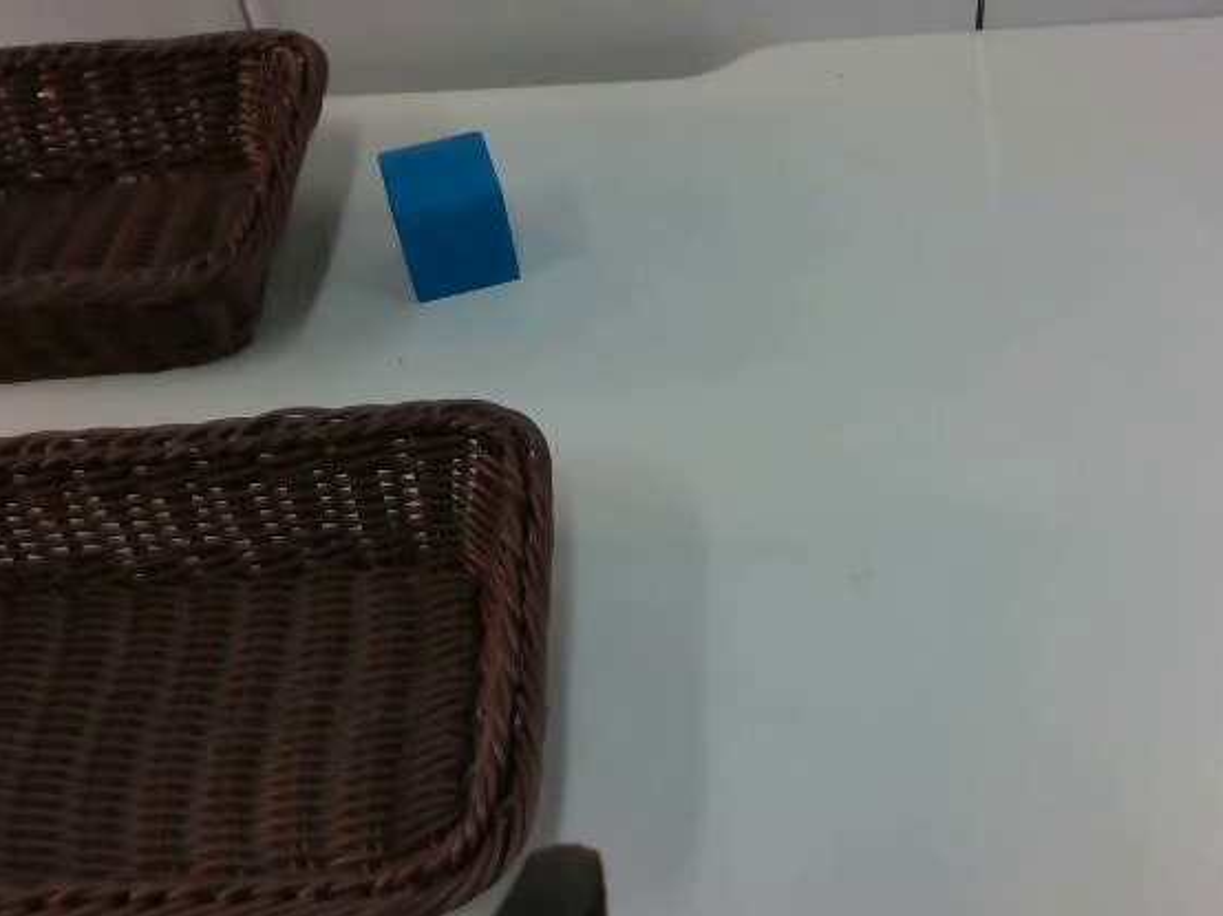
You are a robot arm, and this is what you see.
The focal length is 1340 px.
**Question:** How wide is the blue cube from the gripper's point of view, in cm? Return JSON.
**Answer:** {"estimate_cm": 4.9}

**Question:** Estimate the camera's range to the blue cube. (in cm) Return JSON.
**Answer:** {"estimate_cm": 59.0}

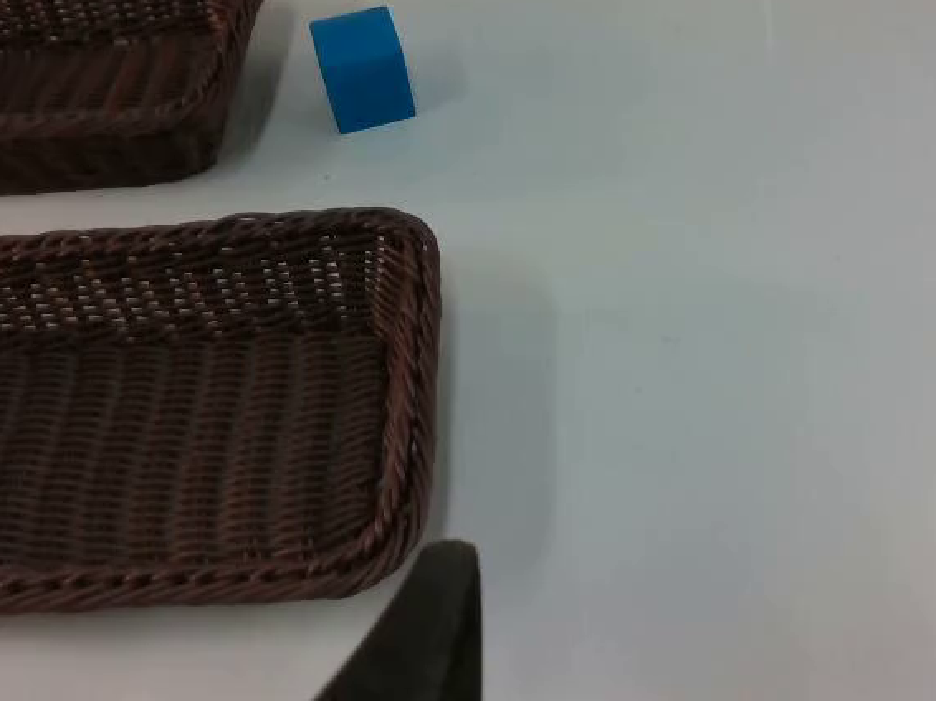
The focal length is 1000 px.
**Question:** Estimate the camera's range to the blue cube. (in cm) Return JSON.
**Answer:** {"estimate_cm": 59.0}

